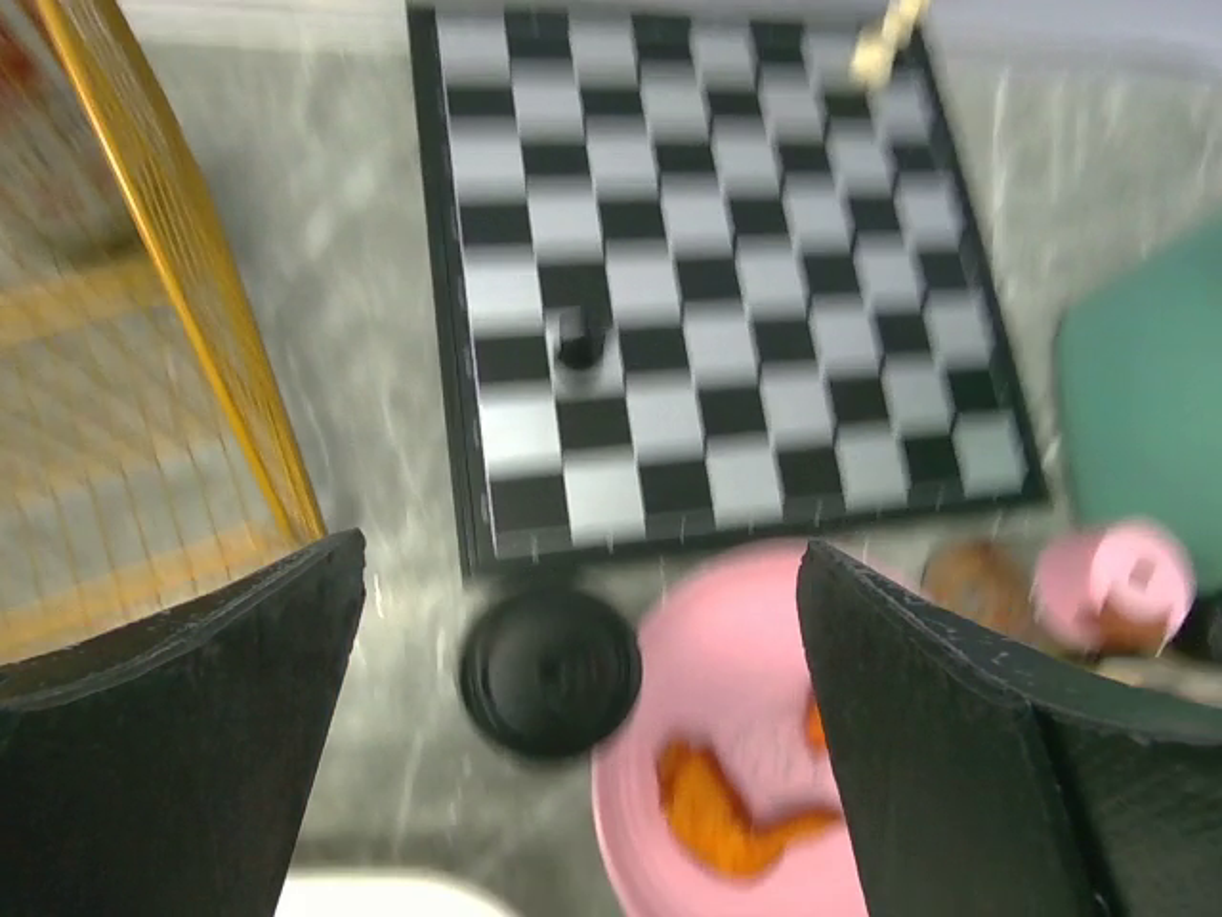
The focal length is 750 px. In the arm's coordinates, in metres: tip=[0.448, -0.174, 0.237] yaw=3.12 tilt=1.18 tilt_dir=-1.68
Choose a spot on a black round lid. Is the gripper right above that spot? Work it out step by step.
Black round lid: pixel (548, 677)
Going straight down, the gripper lands at: (522, 603)
Offset right in the image ≈ 0.010 m
Offset up in the image ≈ -0.024 m
Image right, in the arm's axes = (cos(yaw), sin(yaw)) = (cos(3.12), sin(3.12)) = (-1.000, 0.022)
Image up, in the arm's axes = (-sin(yaw), cos(yaw)) = (-0.022, -1.000)
Move = offset right × image right + offset up × image up = 0.010 × (-1.000, 0.022) + (-0.024) × (-0.022, -1.000) = (-0.009, 0.024) m
New position = tip + move = (0.448, -0.174) + (-0.009, 0.024) = (0.439, -0.150) m
Distance to move = √((-0.009)² + 0.024²) = 0.026 m
Lined up (within 0.02 m)? 0.026 ≥ 0.02, so no
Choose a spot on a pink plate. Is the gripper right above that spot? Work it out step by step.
Pink plate: pixel (728, 679)
Going straight down, the gripper lands at: (522, 603)
Offset right in the image ≈ 0.113 m
Offset up in the image ≈ -0.023 m
Image right, in the arm's axes = (cos(yaw), sin(yaw)) = (cos(3.12), sin(3.12)) = (-1.000, 0.022)
Image up, in the arm's axes = (-sin(yaw), cos(yaw)) = (-0.022, -1.000)
Move = offset right × image right + offset up × image up = 0.113 × (-1.000, 0.022) + (-0.023) × (-0.022, -1.000) = (-0.112, 0.025) m
New position = tip + move = (0.448, -0.174) + (-0.112, 0.025) = (0.336, -0.149) m
Distance to move = √((-0.112)² + 0.025²) = 0.115 m
Lined up (within 0.02 m)? 0.115 ≥ 0.02, so no
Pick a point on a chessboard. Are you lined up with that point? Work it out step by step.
Chessboard: pixel (757, 220)
Going straight down, the gripper lands at: (522, 603)
Offset right in the image ≈ 0.125 m
Offset up in the image ≈ 0.217 m
Image right, in the arm's axes = (cos(yaw), sin(yaw)) = (cos(3.12), sin(3.12)) = (-1.000, 0.022)
Image up, in the arm's axes = (-sin(yaw), cos(yaw)) = (-0.022, -1.000)
Move = offset right × image right + offset up × image up = 0.125 × (-1.000, 0.022) + 0.217 × (-0.022, -1.000) = (-0.130, -0.214) m
New position = tip + move = (0.448, -0.174) + (-0.130, -0.214) = (0.318, -0.388) m
Distance to move = √((-0.130)² + (-0.214)²) = 0.250 m
Lined up (within 0.02 m)? 0.250 ≥ 0.02, so no
